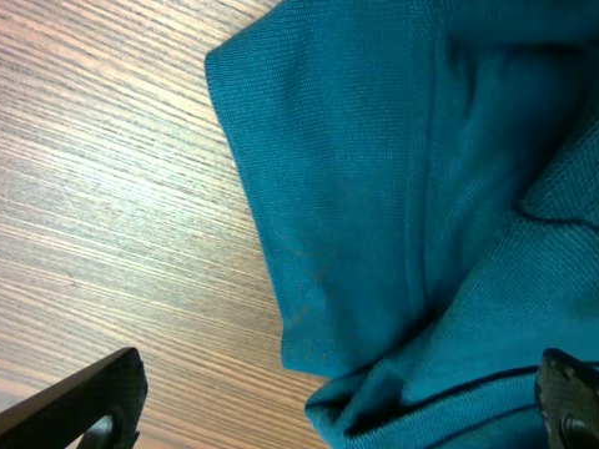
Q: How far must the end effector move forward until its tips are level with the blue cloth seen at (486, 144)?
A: around 70mm
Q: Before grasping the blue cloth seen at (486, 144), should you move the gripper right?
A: yes
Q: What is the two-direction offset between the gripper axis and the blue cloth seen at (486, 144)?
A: right: 51mm, up: 35mm
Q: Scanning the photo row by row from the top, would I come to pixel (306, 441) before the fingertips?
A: no
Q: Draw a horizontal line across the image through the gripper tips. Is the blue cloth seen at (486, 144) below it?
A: no
